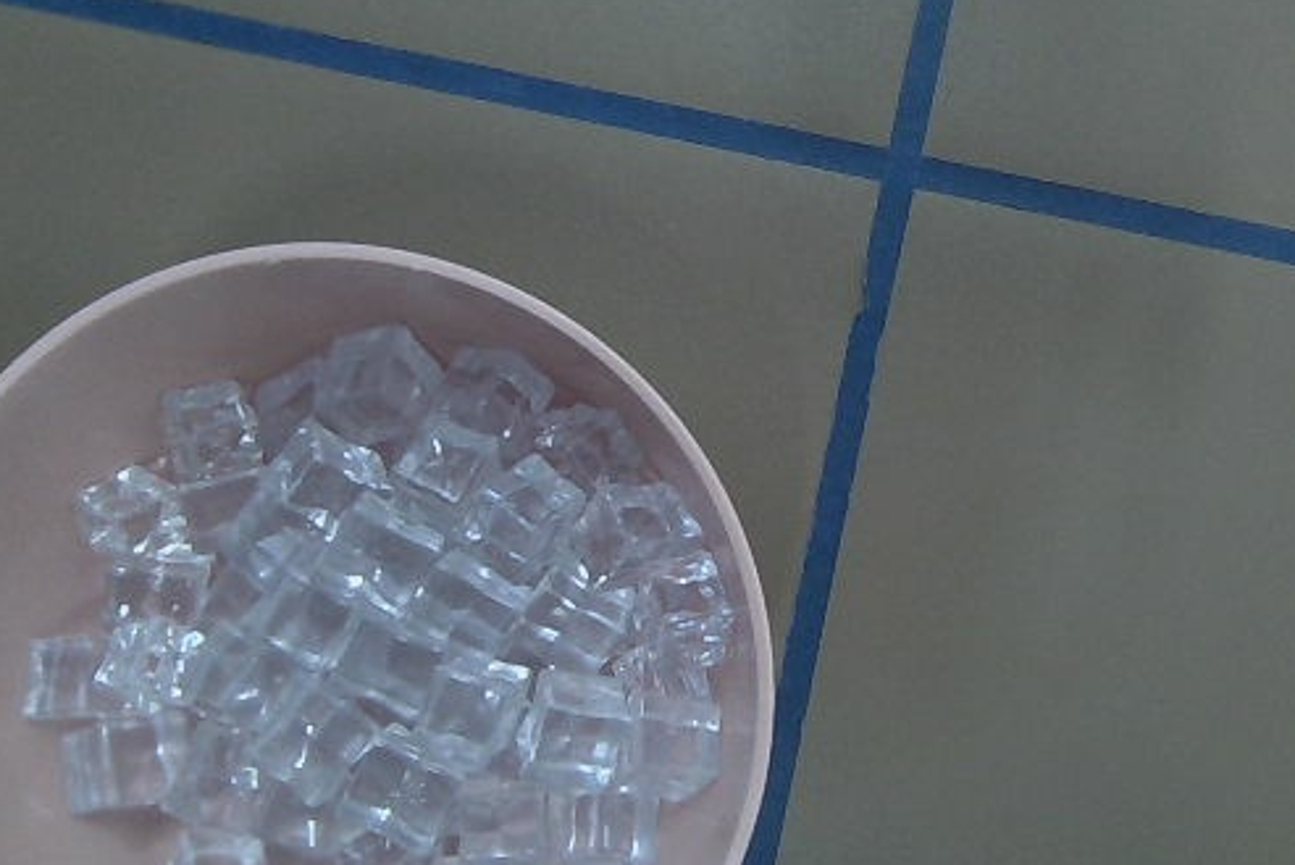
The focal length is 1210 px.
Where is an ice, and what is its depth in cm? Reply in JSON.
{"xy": [211, 429], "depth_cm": 31.9}
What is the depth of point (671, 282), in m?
0.367
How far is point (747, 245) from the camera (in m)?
0.367
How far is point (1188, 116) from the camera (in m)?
0.367
